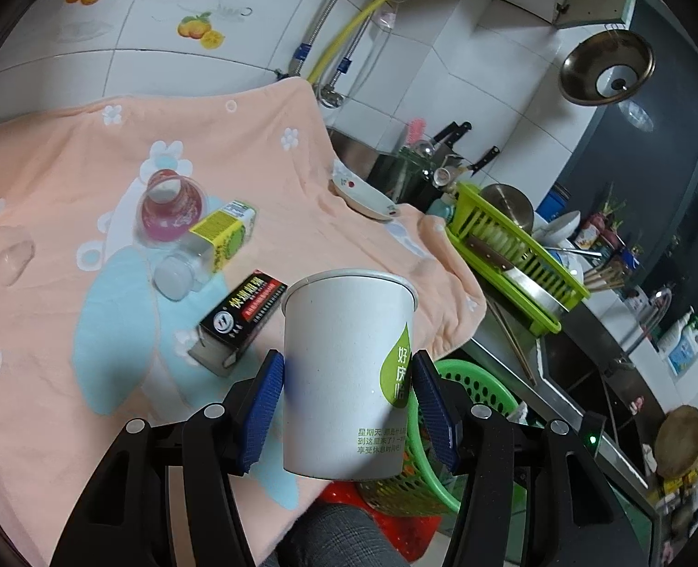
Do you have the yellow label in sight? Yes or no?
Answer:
Yes.
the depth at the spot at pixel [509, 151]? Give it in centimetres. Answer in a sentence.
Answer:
From where the picture was taken, the spot at pixel [509, 151] is about 72.1 cm away.
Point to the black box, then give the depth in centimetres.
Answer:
[240, 314], 25.3 cm
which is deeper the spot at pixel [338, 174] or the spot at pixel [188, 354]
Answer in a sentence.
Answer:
Of the two, the spot at pixel [338, 174] and the spot at pixel [188, 354], the farther is the spot at pixel [338, 174].
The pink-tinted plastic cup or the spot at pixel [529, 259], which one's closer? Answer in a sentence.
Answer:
In the comparison between the spot at pixel [529, 259] and the pink-tinted plastic cup, the closer to the camera is the pink-tinted plastic cup.
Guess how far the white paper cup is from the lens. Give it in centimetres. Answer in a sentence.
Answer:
In camera coordinates, the white paper cup has a depth of 9.8 cm.
